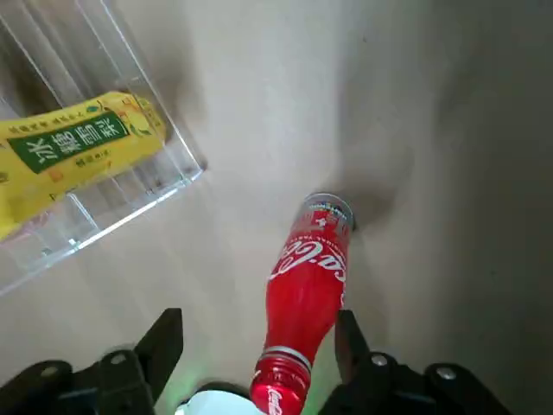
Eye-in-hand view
At which pixel can you see the bottle, and how far away, in centimetres? Answer in JSON.
=> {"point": [307, 277], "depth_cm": 21}
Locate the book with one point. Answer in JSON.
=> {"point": null}
